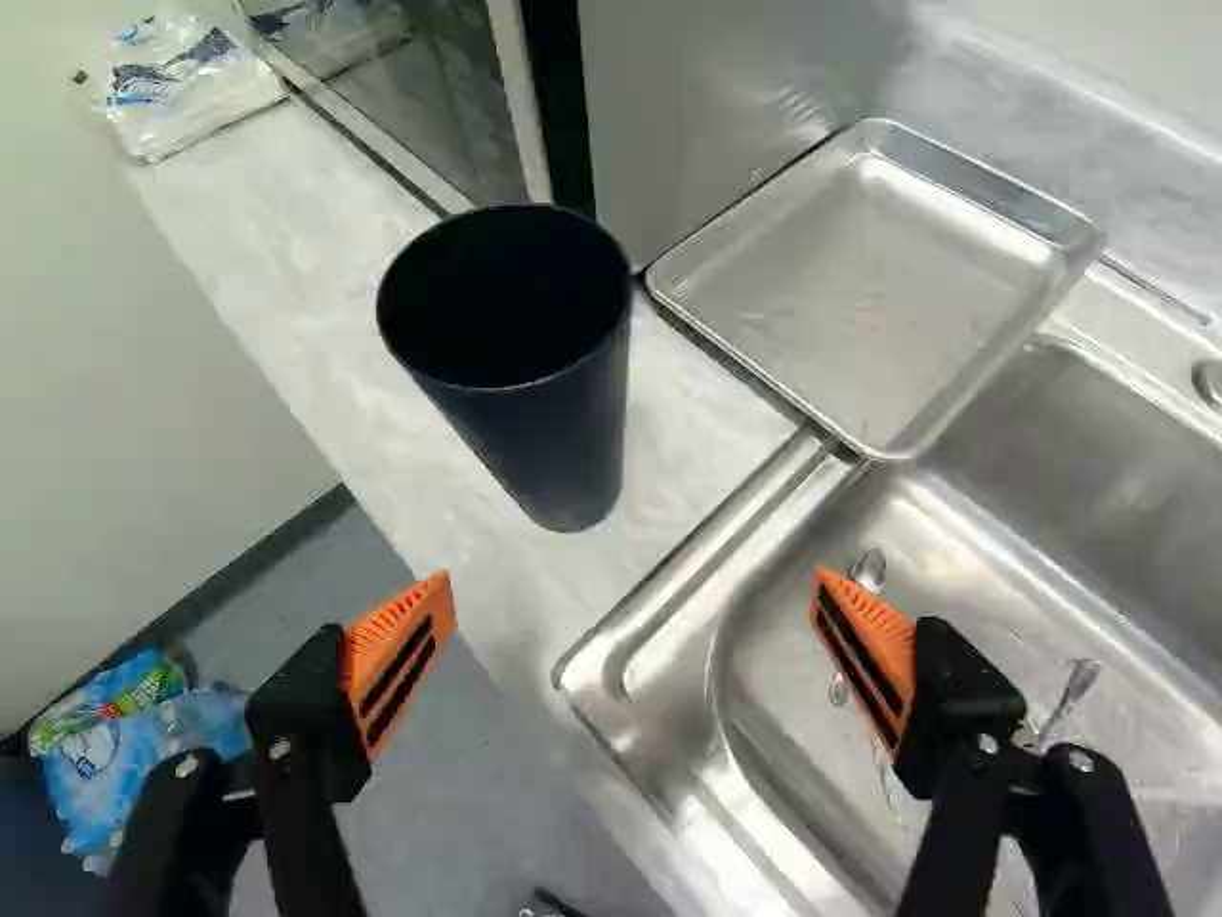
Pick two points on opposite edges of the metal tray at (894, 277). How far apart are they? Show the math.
Real size ≈ 23.9 cm
Edges: (772, 180), (1002, 363)
Apparent size = sqrt((1002 - 772)^2 + (363 - 180)^2) = 294 px
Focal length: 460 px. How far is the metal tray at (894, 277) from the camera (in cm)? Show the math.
Depth = focal length * real size / apparent size = 460 * 23.9 / 294 = 37.4 cm
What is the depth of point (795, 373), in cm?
33.7
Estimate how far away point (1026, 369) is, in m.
0.370
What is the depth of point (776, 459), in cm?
31.6
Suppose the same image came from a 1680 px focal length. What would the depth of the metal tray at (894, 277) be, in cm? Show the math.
Depth = focal length * real size / apparent size = 1680 * 23.9 / 294 = 136.6 cm
